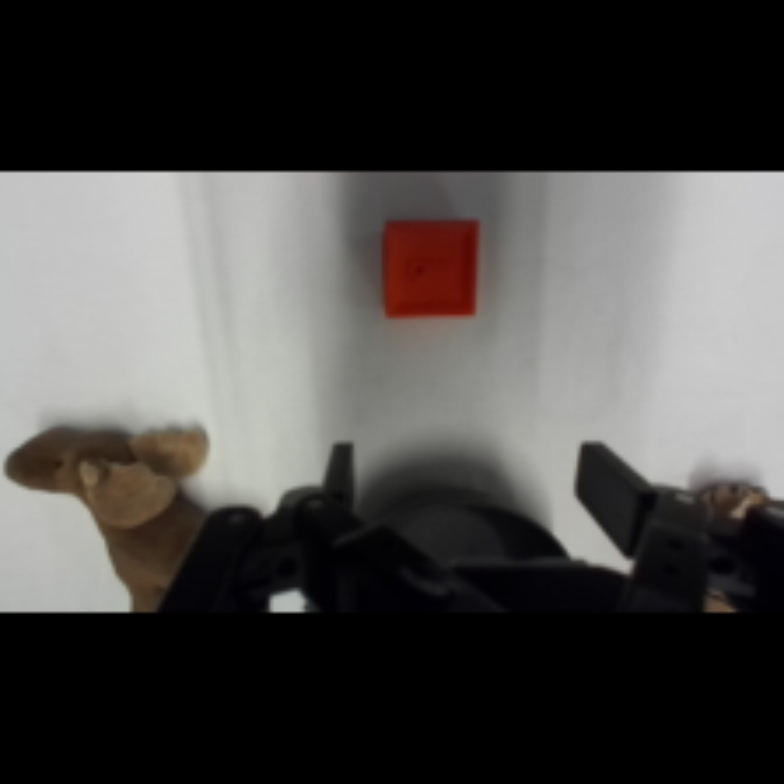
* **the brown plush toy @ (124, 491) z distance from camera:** 11.2 in
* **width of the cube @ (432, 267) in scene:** 2.2 in
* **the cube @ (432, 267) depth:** 10.1 in
